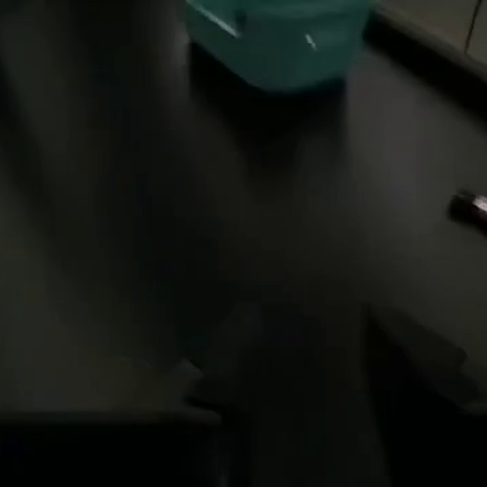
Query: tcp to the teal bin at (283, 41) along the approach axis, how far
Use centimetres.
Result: Approx. 20.4cm
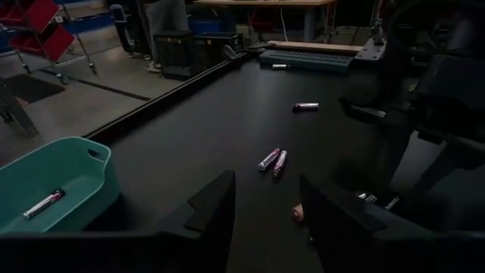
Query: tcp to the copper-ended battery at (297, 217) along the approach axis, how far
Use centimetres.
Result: Approx. 10.3cm
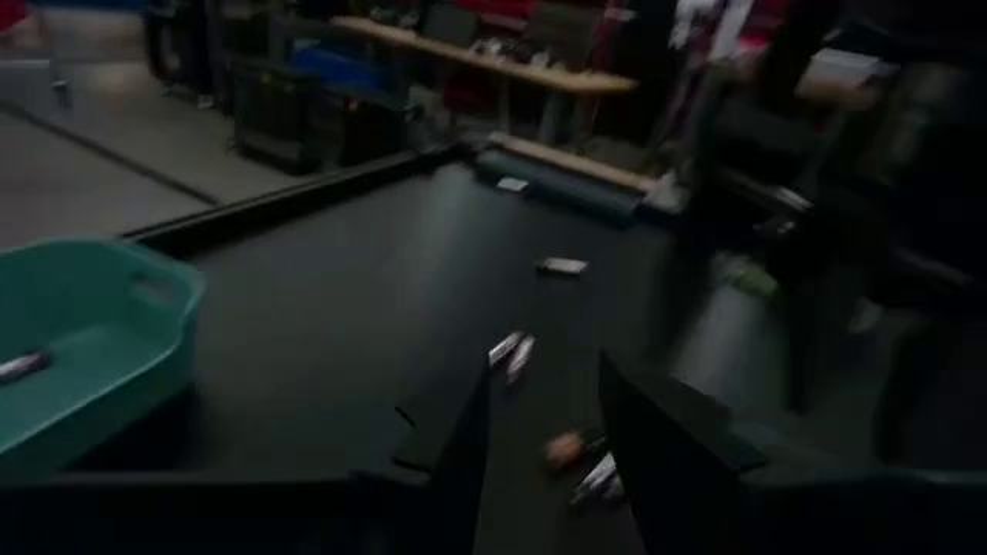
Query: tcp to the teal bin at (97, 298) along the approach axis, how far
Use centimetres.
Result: Approx. 16.4cm
